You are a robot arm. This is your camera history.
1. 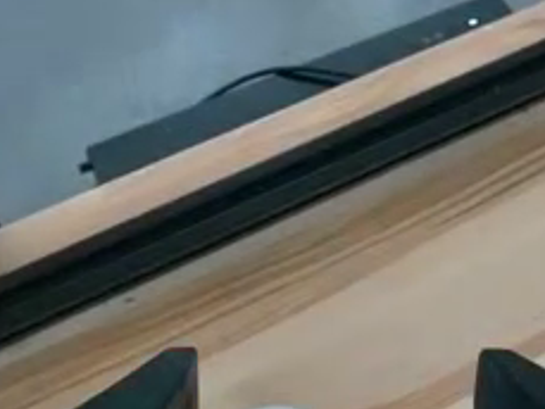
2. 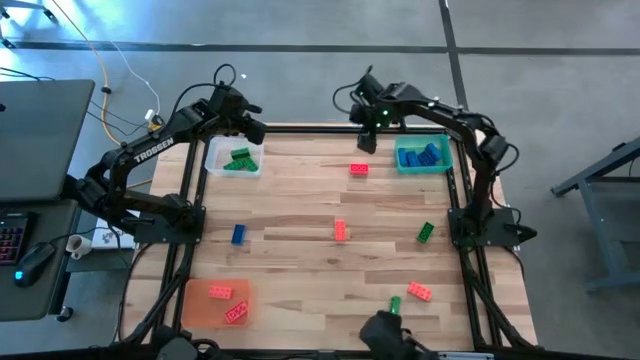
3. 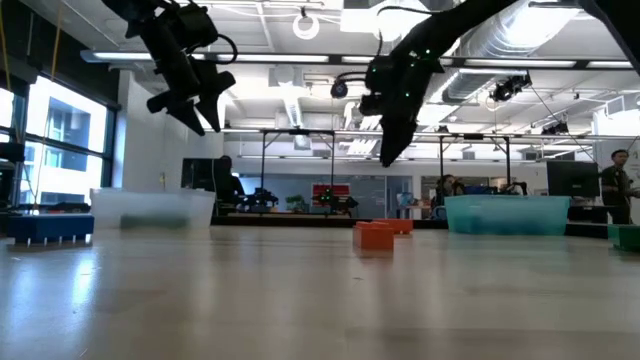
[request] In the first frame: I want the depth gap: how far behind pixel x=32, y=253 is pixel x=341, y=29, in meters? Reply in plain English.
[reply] The depth gap between pixel x=32, y=253 and the farther pixel x=341, y=29 is 1.17 m.
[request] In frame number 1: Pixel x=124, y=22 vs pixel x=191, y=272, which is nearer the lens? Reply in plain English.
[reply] Comparing how far pixel x=124, y=22 and pixel x=191, y=272 are from the camera, the nearer is pixel x=191, y=272.
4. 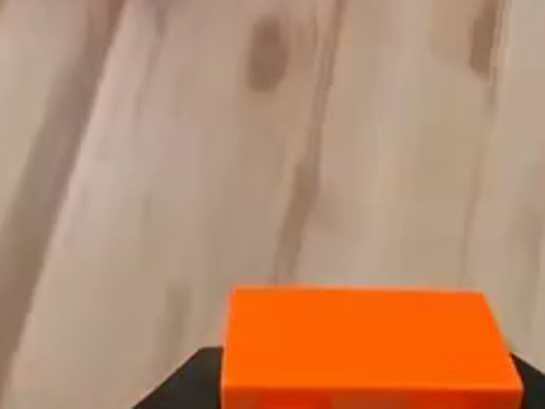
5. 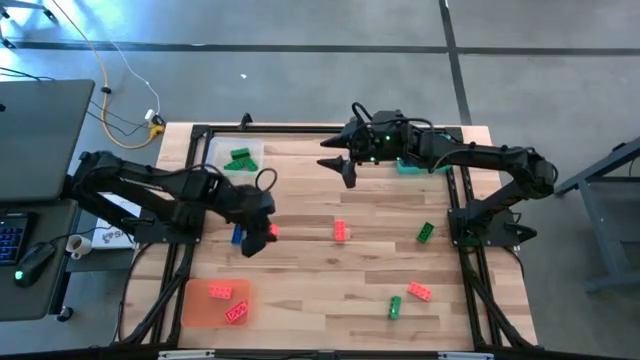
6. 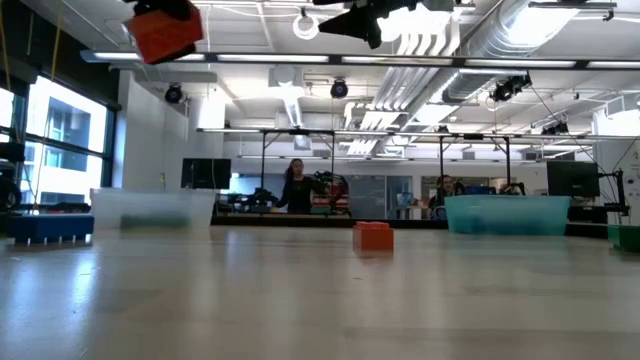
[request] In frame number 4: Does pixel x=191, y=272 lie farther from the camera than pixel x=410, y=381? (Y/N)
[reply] Y
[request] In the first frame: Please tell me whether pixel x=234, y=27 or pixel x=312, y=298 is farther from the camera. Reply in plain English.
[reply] Given pixel x=234, y=27 and pixel x=312, y=298, the farther one from the lens is pixel x=234, y=27.
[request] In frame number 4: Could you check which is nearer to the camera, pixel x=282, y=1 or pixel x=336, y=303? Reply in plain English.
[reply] Of pixel x=336, y=303 and pixel x=282, y=1, the one nearer the lens is pixel x=336, y=303.
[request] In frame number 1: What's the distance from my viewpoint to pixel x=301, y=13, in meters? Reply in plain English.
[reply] The depth of pixel x=301, y=13 is 1.47 m.
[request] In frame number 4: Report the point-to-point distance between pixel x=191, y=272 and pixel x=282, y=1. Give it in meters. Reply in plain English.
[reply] Measured in 3D, the distance from pixel x=191, y=272 to pixel x=282, y=1 is 0.13 m.
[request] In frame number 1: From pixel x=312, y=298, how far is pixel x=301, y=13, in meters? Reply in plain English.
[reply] The vector from pixel x=312, y=298 to pixel x=301, y=13 has a length of 1.23 m.
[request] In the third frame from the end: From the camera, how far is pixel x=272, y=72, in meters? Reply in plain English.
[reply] The distance from the camera to pixel x=272, y=72 is 0.34 m.
